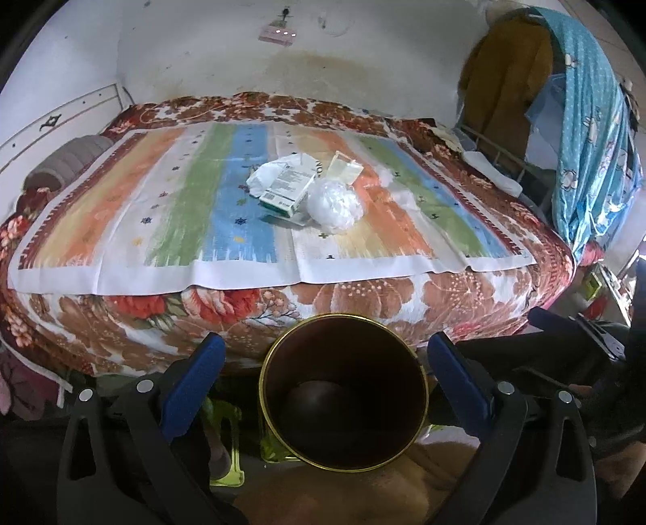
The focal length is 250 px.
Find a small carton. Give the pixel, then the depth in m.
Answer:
[287,189], 0.440 m

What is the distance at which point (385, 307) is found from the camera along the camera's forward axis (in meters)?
0.40

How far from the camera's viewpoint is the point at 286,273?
35.9 centimetres

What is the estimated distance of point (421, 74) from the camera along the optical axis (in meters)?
1.07

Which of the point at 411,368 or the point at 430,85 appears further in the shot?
the point at 430,85

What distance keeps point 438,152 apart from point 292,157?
3.255 ft

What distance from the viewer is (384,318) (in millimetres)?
414

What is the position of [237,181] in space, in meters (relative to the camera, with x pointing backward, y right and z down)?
(-0.522, -0.207, -0.196)

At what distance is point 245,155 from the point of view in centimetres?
63.7

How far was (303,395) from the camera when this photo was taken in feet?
1.66

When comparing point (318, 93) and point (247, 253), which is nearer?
point (247, 253)

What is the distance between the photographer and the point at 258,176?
46.2 centimetres

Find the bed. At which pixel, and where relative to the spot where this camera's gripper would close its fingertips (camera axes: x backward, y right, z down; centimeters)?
(242, 319), offset (-21.4, -12.4, 4.2)

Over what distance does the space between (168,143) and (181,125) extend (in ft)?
0.82

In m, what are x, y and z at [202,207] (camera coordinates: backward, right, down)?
(-0.430, -0.241, -0.115)

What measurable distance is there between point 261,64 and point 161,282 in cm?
127.5

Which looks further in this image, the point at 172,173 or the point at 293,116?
the point at 293,116

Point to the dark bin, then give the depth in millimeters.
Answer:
(343, 391), 522 millimeters

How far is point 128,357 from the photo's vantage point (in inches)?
15.52

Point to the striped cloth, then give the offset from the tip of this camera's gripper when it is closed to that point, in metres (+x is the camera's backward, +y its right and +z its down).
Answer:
(161, 225), offset (-0.241, -0.297, -0.109)

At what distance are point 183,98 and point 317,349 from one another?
140.6 cm

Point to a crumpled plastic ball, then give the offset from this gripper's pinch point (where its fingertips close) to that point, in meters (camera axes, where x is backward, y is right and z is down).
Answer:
(334,204), offset (-0.285, 0.013, -0.141)
